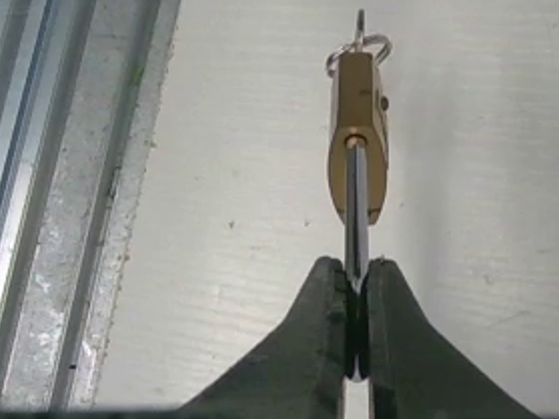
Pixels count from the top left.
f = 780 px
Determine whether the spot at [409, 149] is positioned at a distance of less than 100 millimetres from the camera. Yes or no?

no

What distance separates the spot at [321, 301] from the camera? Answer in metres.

0.119 metres

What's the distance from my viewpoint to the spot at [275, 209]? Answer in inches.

11.5 inches

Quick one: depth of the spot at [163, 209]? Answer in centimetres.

30.6 centimetres

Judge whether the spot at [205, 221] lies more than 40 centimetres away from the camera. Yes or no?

no

